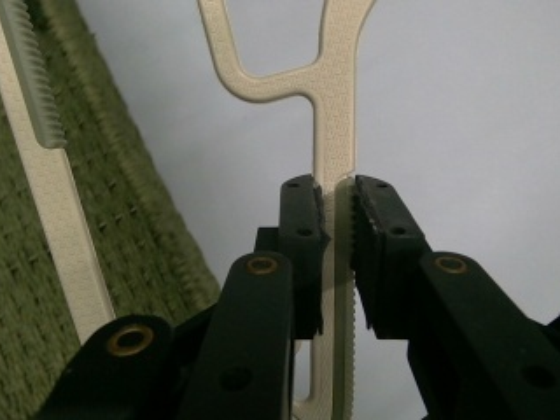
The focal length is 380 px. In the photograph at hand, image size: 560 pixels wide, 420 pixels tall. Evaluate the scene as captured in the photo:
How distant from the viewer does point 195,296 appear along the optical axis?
0.888ft

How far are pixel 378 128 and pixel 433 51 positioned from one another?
0.09m

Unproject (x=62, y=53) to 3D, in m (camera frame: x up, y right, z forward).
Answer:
(0.113, -0.157, 0.284)

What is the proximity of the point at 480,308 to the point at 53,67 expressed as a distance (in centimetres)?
31.9

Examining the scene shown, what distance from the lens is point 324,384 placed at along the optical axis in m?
0.10

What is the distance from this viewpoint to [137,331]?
0.06 meters

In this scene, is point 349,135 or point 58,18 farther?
point 58,18

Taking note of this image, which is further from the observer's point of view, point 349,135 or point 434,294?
point 349,135

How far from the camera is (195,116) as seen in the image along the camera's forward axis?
28.6cm

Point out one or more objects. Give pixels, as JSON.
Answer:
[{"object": "hanger", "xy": [336, 158]}]

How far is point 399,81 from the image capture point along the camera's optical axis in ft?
1.02

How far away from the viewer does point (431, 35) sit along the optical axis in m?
0.32

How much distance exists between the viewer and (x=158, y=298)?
10.57 inches

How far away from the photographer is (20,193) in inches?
10.69

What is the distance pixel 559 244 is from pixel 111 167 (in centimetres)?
36.6

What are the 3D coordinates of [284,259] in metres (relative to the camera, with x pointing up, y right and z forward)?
(-0.010, 0.001, 0.075)

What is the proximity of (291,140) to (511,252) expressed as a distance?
0.672ft

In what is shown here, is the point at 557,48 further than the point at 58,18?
Yes
